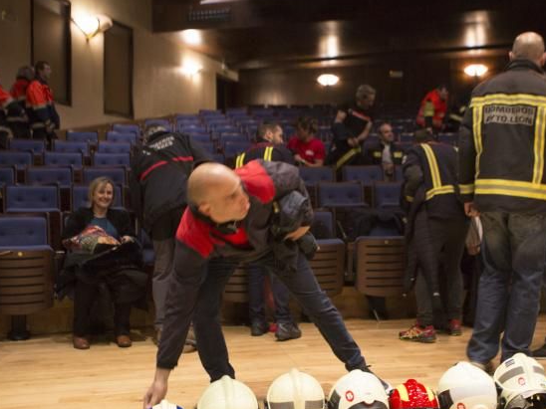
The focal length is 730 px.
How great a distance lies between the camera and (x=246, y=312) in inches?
202

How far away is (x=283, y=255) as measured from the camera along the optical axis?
8.44ft

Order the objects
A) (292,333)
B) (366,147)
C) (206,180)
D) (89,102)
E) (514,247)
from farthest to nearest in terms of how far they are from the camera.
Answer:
(89,102) > (366,147) > (292,333) > (514,247) > (206,180)

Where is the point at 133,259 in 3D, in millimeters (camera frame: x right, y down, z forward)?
(-869, 342, 4630)

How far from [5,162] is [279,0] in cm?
744

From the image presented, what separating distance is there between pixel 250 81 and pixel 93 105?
5570mm

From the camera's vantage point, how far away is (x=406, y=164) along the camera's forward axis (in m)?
4.68

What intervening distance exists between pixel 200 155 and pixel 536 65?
75.4 inches

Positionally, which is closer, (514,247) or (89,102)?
(514,247)

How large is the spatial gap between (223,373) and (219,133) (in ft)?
24.0

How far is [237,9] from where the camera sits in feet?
44.2

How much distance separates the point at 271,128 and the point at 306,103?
11.9 m

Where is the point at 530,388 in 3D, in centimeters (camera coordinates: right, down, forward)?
(90, 65, 250)

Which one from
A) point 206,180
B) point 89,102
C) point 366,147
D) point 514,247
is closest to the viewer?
point 206,180

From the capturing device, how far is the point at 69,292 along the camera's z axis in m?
4.60

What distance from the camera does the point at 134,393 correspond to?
3198 millimetres

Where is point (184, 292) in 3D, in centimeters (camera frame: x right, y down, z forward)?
(-29, 29, 247)

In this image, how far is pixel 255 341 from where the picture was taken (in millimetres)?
4415

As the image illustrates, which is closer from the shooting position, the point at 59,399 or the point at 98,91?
the point at 59,399

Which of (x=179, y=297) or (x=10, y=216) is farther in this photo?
(x=10, y=216)

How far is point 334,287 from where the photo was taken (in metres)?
4.94

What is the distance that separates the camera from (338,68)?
53.0 ft

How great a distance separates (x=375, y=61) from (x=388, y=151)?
28.7 feet
